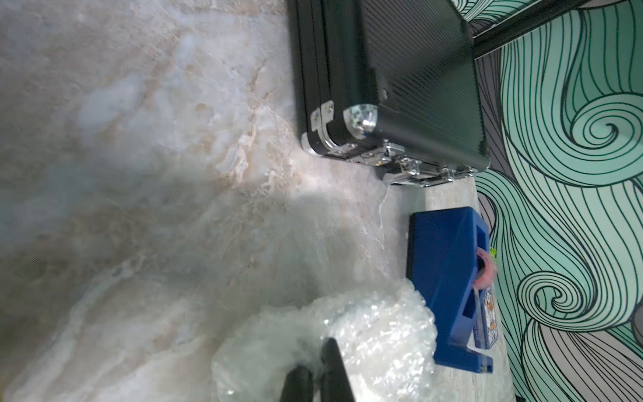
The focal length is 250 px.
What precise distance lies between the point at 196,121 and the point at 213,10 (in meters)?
0.08

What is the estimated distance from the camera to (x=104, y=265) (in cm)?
10.8

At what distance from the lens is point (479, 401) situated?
394 millimetres

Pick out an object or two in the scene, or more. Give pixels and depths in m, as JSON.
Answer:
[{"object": "blue plastic block", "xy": [446, 279], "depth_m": 0.251}]

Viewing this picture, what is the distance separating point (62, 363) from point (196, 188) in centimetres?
8.7

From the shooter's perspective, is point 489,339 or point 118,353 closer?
point 118,353

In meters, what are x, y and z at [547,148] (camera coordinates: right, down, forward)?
(0.426, -0.092, 0.482)

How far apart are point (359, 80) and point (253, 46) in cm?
8.4

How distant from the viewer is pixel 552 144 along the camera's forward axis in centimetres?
47.7

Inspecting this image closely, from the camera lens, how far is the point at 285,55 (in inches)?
7.78

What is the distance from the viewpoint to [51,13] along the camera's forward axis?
0.11 meters

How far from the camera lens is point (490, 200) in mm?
559

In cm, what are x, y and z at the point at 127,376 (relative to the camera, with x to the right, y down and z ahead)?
(-8.7, 7.4, 10.7)

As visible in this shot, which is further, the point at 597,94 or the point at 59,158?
the point at 597,94

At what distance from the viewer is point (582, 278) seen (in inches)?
19.06

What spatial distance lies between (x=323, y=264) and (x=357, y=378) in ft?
0.27

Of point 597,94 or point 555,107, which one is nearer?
point 597,94

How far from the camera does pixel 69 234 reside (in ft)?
0.33
